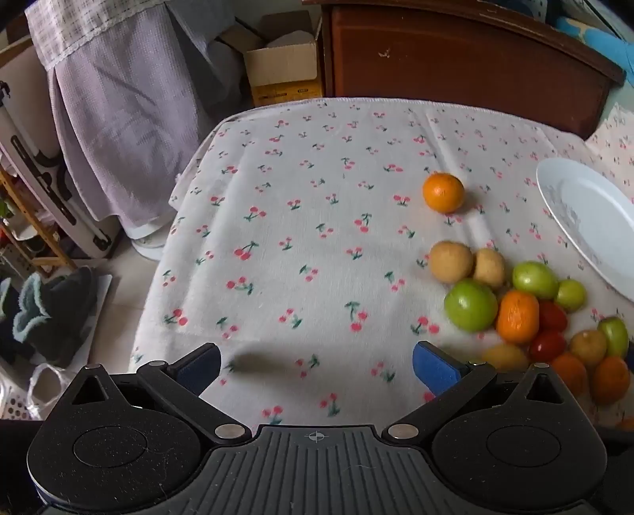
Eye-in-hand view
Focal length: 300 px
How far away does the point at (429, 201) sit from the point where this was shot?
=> approximately 210 millimetres
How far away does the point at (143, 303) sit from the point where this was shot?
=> approximately 576 millimetres
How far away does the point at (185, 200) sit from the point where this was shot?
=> approximately 244 millimetres
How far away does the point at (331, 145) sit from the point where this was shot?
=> approximately 278 millimetres
